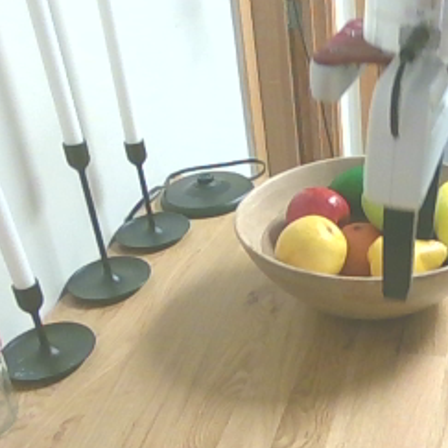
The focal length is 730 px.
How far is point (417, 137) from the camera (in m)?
0.412
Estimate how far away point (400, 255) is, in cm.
50.3
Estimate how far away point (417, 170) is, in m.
0.419
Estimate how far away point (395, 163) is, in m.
0.420
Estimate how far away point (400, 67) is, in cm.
39.7
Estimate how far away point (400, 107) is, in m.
0.405
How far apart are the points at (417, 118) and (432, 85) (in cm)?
2.2
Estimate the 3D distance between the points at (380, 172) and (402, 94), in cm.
4.8
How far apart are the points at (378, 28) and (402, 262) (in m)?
0.159
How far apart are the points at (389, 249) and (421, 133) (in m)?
0.114
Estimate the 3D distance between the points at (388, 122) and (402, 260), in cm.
12.4
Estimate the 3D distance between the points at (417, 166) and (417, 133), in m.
0.019
